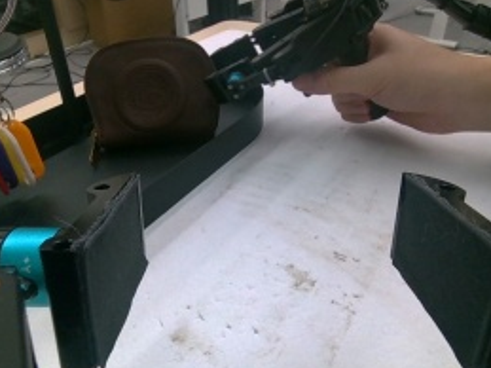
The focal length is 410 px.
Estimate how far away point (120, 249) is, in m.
0.09
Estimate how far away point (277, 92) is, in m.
0.45
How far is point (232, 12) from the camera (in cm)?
138.2
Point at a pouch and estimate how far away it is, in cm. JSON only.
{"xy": [146, 93], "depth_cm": 32.3}
